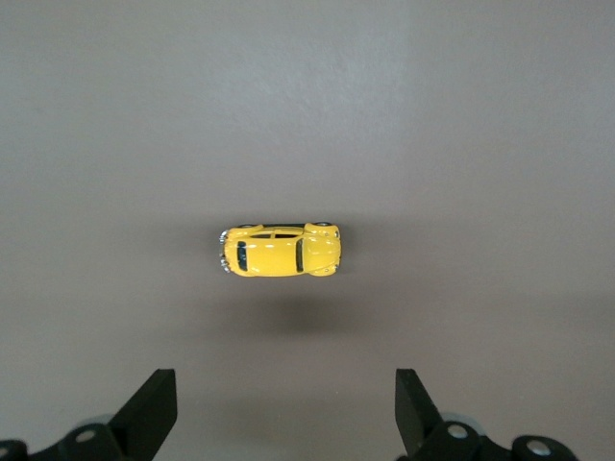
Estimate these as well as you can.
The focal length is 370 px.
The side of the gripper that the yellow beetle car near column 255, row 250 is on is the left.
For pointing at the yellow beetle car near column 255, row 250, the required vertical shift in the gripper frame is up.
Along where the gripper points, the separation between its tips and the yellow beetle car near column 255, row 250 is 15cm.
